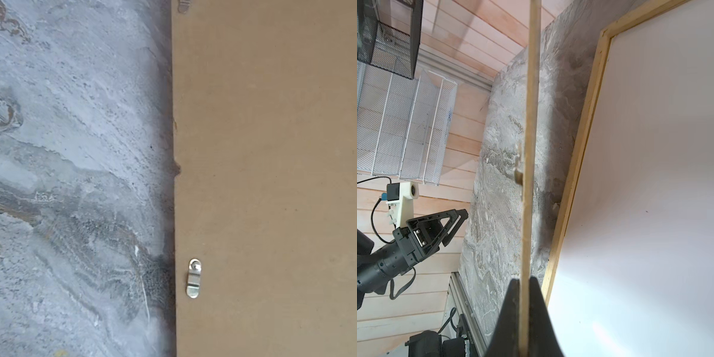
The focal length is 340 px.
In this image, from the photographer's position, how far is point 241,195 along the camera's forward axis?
9.19 inches

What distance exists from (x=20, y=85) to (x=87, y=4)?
0.09 m

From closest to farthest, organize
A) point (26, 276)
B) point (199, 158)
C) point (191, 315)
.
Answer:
point (26, 276) → point (191, 315) → point (199, 158)

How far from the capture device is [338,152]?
24.3 centimetres

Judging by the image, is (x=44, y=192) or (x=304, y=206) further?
(x=304, y=206)

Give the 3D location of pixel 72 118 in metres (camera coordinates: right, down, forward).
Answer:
(-0.075, -0.039, 0.237)

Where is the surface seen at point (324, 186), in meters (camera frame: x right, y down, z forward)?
(0.092, 0.006, 0.238)

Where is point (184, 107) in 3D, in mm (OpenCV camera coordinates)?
(2, -45, 245)

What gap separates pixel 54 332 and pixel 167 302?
0.274 ft

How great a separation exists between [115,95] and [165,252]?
117 mm

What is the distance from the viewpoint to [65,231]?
212 millimetres

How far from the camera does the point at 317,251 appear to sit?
0.751ft

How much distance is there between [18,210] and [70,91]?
90 mm

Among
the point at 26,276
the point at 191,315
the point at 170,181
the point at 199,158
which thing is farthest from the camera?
the point at 170,181

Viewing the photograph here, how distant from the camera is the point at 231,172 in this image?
23.6 cm

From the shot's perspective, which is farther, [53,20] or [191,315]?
[53,20]

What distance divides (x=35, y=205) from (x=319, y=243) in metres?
0.18

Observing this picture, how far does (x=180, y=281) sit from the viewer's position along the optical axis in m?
0.22

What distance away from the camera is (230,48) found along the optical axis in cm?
25.4

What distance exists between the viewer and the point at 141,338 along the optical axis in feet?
0.73

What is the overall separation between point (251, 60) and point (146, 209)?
0.12 meters

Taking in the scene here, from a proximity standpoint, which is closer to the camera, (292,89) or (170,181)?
(292,89)

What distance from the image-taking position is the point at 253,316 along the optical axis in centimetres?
21.8
